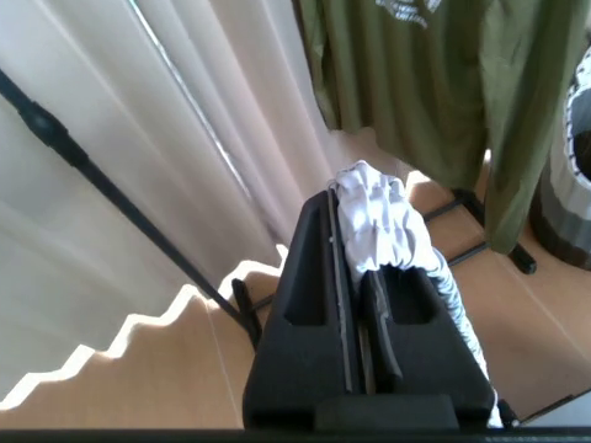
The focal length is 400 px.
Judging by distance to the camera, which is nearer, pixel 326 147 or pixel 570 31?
pixel 570 31

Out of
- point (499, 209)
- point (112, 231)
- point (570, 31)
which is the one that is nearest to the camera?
point (570, 31)

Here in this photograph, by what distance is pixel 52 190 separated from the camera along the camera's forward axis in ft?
2.76

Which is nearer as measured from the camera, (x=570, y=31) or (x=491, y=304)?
(x=570, y=31)

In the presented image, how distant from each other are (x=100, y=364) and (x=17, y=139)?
2.712ft

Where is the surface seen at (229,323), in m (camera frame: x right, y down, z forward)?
(-0.205, 0.316, 1.257)

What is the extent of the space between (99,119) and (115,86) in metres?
0.07

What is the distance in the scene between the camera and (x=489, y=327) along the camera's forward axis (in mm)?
1053

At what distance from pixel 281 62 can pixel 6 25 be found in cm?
44.8

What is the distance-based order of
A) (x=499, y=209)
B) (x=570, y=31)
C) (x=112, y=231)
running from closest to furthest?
(x=570, y=31), (x=499, y=209), (x=112, y=231)

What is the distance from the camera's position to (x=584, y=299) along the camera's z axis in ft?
3.37

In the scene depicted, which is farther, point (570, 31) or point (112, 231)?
point (112, 231)

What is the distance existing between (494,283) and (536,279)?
11.1 cm

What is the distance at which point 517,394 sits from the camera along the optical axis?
37.43 inches

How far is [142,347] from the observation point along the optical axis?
129.2 centimetres

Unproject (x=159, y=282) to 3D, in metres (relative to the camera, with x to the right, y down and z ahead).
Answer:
(-0.398, 0.179, 1.193)

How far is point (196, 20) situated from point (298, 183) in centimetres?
47.3

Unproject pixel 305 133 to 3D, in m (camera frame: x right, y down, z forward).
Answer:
(0.024, -0.207, 0.949)

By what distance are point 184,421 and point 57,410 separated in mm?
438

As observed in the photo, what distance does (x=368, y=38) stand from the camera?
0.73 m

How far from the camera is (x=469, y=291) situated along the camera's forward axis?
1119 millimetres

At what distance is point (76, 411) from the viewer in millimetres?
1234

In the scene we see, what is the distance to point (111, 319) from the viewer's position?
48.04 inches
